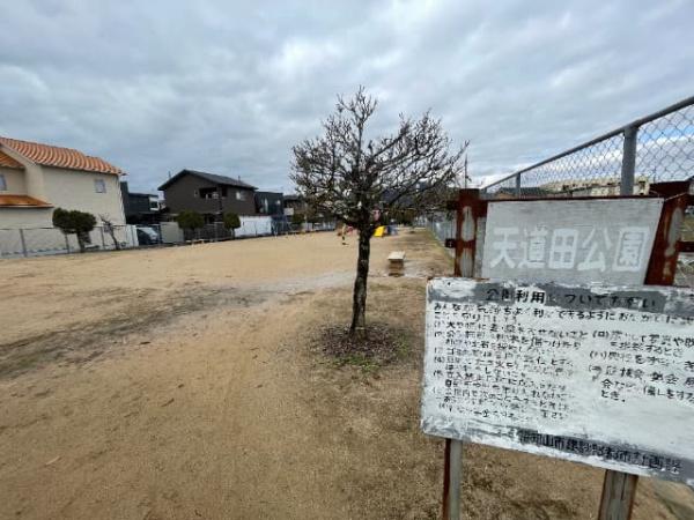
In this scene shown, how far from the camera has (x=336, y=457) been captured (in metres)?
2.66

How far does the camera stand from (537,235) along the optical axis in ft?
4.54

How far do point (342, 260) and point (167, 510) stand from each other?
1174cm

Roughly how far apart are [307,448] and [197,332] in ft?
12.1

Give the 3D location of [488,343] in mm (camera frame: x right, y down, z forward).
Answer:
(667, 395, 1478)

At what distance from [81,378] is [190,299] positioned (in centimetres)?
380

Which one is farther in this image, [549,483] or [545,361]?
[549,483]

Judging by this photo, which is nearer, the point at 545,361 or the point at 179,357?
the point at 545,361

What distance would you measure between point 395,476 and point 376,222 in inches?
117

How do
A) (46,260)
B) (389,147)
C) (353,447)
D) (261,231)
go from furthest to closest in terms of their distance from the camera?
(261,231) → (46,260) → (389,147) → (353,447)

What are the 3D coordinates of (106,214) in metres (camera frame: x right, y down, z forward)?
(-18.63, -3.55, 24.38)

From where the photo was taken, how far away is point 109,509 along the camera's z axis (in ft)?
7.39

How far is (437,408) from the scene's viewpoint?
159 centimetres

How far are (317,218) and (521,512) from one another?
12.5 ft

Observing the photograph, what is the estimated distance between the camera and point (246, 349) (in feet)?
15.9

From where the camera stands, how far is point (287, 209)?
5116 centimetres

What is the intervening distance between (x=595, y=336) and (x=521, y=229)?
54cm

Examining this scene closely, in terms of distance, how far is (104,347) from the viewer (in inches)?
198

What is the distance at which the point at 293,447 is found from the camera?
2.79m

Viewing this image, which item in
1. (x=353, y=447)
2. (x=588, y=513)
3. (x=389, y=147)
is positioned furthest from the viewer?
(x=389, y=147)

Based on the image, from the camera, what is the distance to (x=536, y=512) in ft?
6.97

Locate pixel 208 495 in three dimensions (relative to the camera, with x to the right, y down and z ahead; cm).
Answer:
(-104, 176, 235)

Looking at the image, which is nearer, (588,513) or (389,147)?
(588,513)
